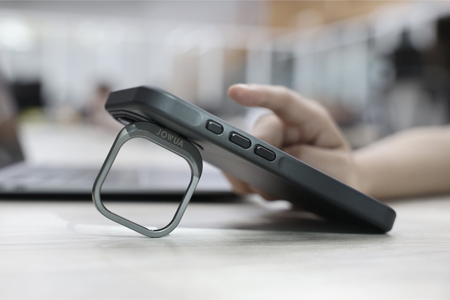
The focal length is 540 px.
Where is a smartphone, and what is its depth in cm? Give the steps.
Position in the image: (249, 157)
Edges: (112, 92), (391, 227)
Apparent size = √((391 − 112)² + (227 − 92)²) = 310 px
True size ≈ 13.9 cm
Depth = focal length × true size ÷ apparent size = 540 × 13.9 ÷ 310 = 24.2 cm
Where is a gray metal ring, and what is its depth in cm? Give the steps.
Position in the image: (164, 142)
Edges: (124, 225), (169, 131)
Apparent size = √((169 − 124)² + (225 − 131)²) = 104 px
True size ≈ 4.6 cm
Depth = focal length × true size ÷ apparent size = 540 × 4.6 ÷ 104 = 23.9 cm
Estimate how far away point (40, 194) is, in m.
0.35
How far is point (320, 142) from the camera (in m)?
0.35
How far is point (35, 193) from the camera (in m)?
0.35
